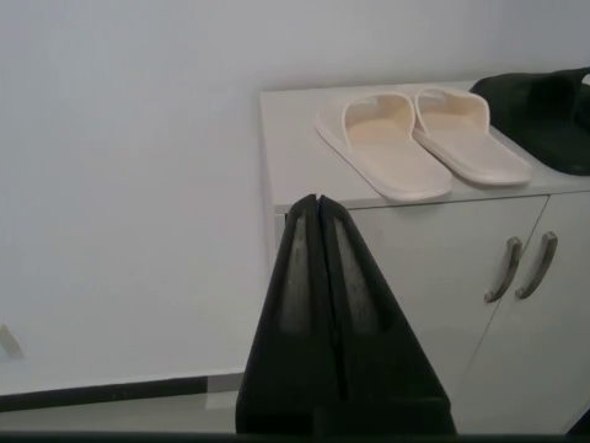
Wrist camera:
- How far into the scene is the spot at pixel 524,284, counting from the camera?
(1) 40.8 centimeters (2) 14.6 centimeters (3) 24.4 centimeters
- (1) 40.8 centimeters
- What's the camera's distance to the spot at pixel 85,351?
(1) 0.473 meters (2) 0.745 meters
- (2) 0.745 meters
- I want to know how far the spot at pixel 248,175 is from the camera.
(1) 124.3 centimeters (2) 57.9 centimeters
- (2) 57.9 centimeters
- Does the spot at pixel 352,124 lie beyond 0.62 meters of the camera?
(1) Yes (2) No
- (2) No
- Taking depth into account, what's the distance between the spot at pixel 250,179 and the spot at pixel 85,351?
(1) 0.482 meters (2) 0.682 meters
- (1) 0.482 meters
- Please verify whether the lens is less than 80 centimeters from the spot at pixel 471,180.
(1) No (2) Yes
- (2) Yes
